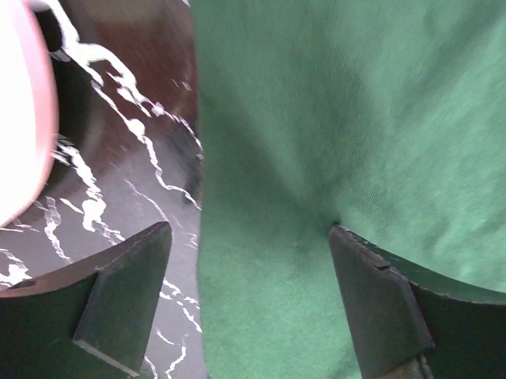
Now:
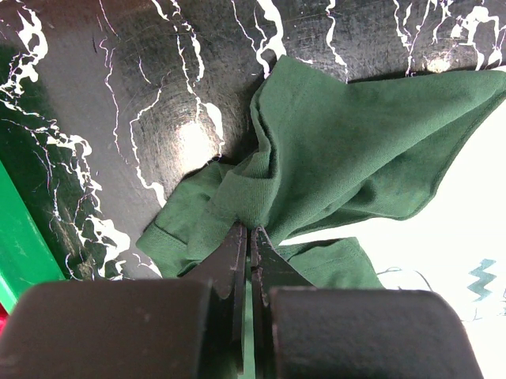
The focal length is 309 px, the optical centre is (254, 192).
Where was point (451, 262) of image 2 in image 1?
out of view
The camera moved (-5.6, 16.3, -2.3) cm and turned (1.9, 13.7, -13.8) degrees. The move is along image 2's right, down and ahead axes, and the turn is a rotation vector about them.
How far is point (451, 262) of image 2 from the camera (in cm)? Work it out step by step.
Match in image 1: out of view, so can't triangulate
Estimated depth ≈ 26.5 cm
